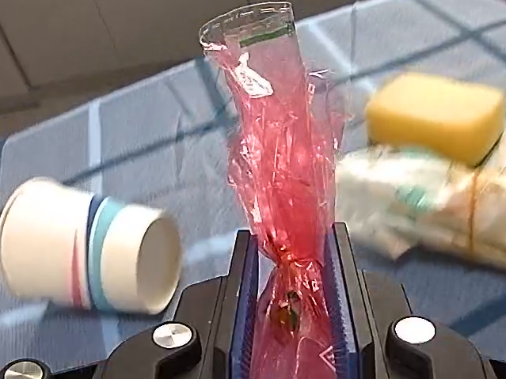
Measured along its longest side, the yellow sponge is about 0.073 metres.
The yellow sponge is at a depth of 0.233 metres.
